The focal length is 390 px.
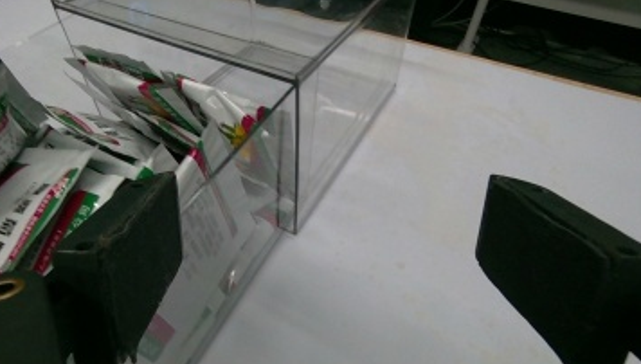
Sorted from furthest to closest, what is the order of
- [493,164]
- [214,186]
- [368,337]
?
[493,164] > [368,337] > [214,186]

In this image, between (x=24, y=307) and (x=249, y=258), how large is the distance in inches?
6.36

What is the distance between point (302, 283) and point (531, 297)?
6.03 inches

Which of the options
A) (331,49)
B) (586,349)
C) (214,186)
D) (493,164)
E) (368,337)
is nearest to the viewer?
(586,349)

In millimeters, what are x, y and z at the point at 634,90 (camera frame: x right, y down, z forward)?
(1246, -363, 1628)

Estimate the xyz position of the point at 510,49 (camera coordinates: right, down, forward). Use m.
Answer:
(0.845, -0.592, 1.793)

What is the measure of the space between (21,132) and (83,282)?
166 mm

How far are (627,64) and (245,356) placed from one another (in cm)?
216.5

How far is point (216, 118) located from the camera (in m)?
0.204

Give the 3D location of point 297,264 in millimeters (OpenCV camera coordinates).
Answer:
(-13, 48, 228)

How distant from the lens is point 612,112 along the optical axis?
13.85 inches

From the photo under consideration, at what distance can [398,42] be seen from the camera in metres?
0.301

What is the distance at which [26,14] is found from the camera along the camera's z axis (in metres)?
0.424

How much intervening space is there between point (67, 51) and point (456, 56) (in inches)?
13.54

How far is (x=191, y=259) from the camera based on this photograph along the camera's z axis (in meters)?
0.142

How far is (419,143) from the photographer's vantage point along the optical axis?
0.308m

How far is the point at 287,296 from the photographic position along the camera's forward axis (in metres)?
0.214

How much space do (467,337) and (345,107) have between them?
144 millimetres

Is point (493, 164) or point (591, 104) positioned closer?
point (493, 164)

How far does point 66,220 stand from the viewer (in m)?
0.141

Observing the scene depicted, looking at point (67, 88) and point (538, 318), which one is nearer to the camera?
point (538, 318)

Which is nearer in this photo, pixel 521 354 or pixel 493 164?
pixel 521 354

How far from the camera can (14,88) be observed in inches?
6.87
